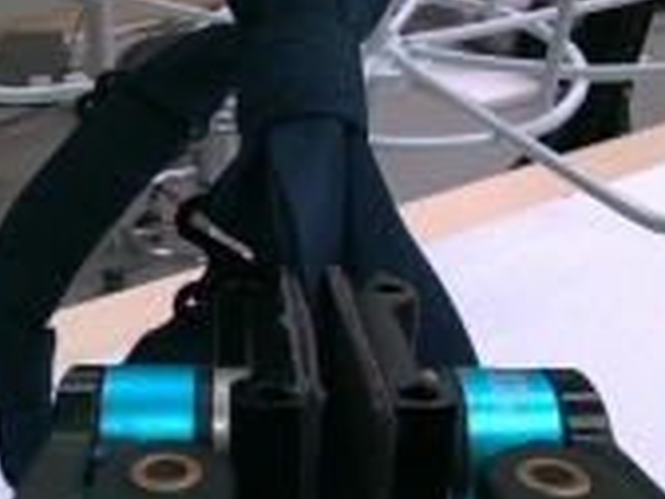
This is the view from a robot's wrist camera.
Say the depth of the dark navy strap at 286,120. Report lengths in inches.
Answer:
4.9
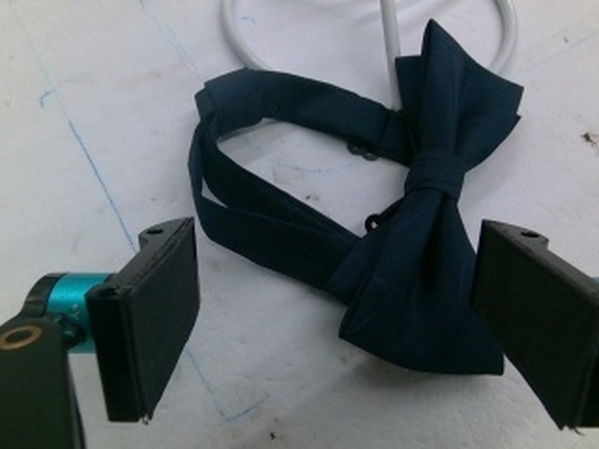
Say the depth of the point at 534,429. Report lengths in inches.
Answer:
4.5
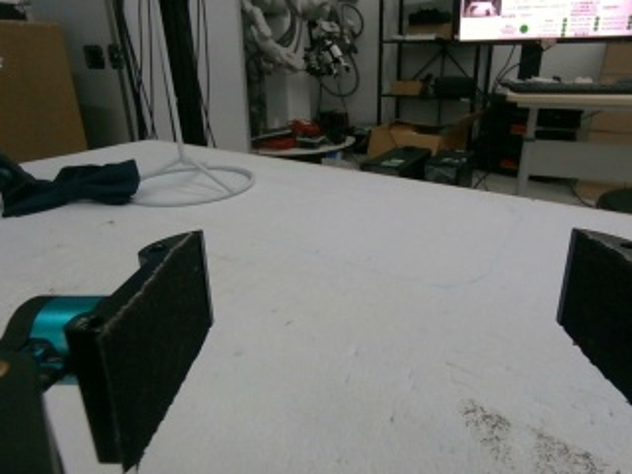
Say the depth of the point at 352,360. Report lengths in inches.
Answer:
7.8
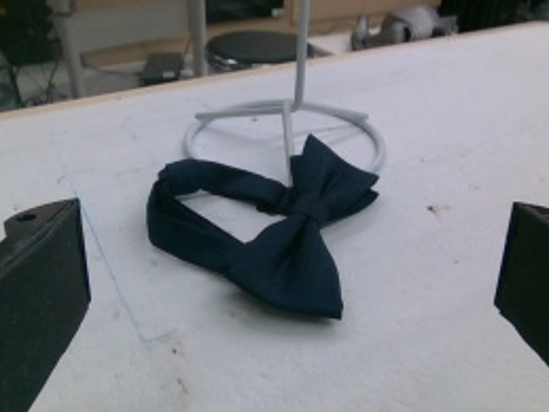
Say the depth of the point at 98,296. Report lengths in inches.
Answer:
7.8
